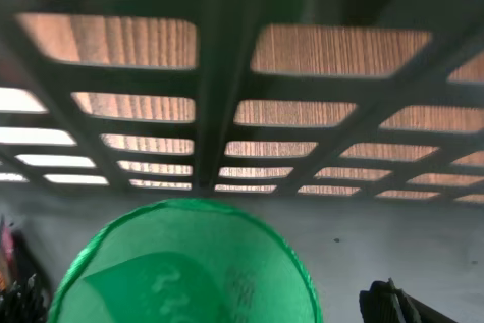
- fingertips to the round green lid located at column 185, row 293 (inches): left 0.1, up 0.6 and back 0.5
